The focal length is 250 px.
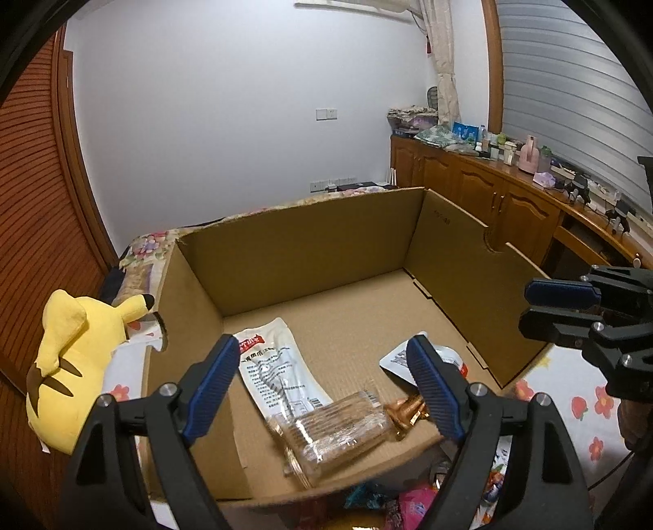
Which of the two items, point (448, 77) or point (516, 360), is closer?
point (516, 360)

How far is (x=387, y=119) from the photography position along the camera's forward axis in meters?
1.818

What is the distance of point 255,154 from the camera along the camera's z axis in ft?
5.509

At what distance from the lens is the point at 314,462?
142 mm

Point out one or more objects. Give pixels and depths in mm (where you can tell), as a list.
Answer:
- small white packet (398, 361): 239 mm
- floral bedspread (571, 400)
- yellow plush (69, 359)
- open cardboard box (310, 241): 283 mm
- long white pouch (278, 367): 230 mm

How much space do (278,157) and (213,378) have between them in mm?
1929

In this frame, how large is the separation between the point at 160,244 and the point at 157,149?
0.966m

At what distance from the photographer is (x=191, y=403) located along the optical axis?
0.065 meters

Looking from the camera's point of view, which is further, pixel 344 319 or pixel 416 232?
pixel 416 232

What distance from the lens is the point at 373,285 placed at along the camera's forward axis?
1.102 feet

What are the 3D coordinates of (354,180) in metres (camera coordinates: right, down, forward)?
(0.265, -0.789, 2.090)

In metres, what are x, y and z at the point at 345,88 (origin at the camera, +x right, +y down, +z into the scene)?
(0.168, -1.412, 1.564)

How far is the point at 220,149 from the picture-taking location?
156.0cm

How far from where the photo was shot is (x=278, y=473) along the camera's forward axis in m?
0.157

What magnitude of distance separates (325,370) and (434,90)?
235.5 cm

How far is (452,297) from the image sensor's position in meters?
0.272

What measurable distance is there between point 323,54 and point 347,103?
1.504 feet

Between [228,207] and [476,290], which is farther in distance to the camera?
[228,207]
